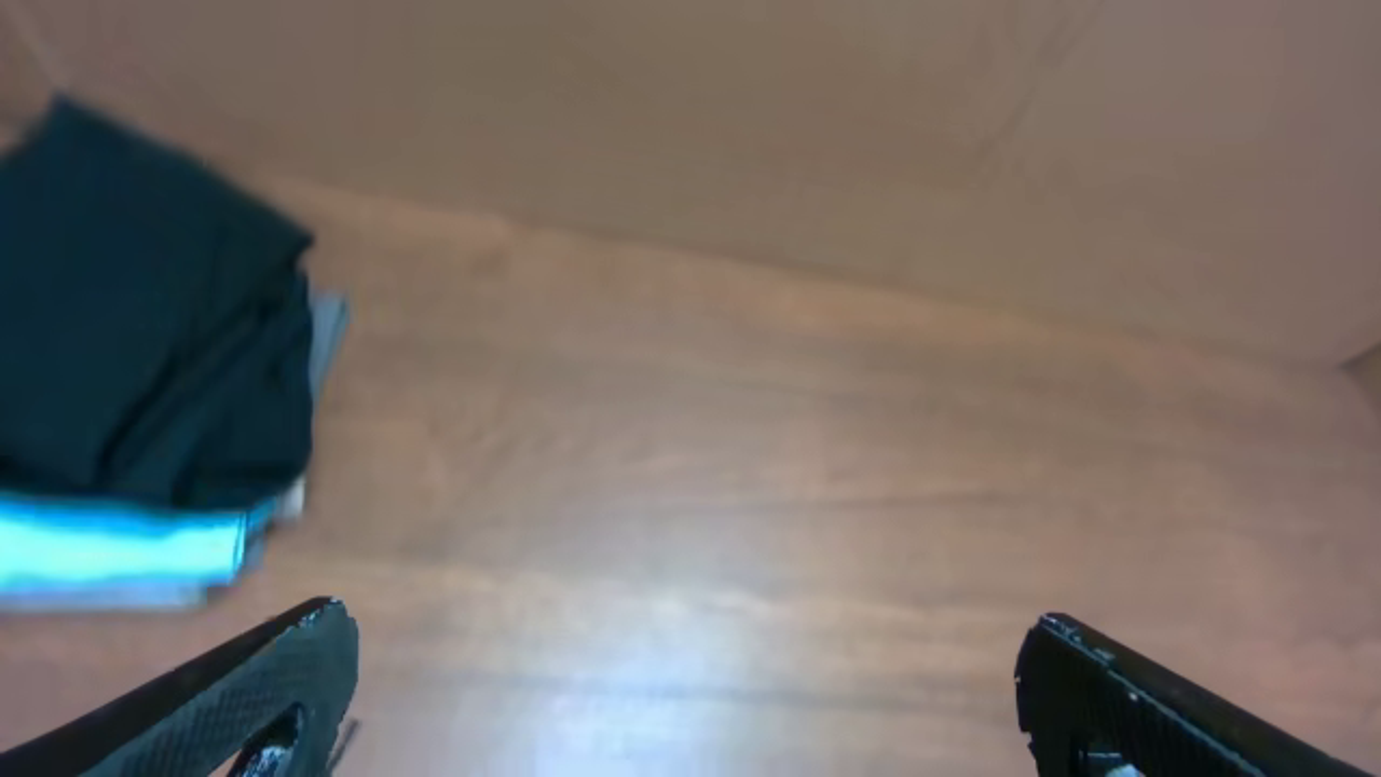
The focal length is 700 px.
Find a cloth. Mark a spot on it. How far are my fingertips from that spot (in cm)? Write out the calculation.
Where the fingertips would meet: pixel (688, 639), depth: about 9.5 cm
Cloth: pixel (156, 316), depth: about 40.1 cm
Ahead = object depth - fingertip depth = 40.1 - 9.5 = 30.6 cm
Right of the fingertips: about -31.0 cm
Down from the fingertips: about -7.7 cm
Distance = sqrt(ahead^2 + right^2 + down^2) = sqrt(30.6^2 + (-31.0)^2 + (-7.7)^2) = 44.2 cm
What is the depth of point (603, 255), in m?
0.725
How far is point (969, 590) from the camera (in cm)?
61.6
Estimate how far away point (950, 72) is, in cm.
58.1
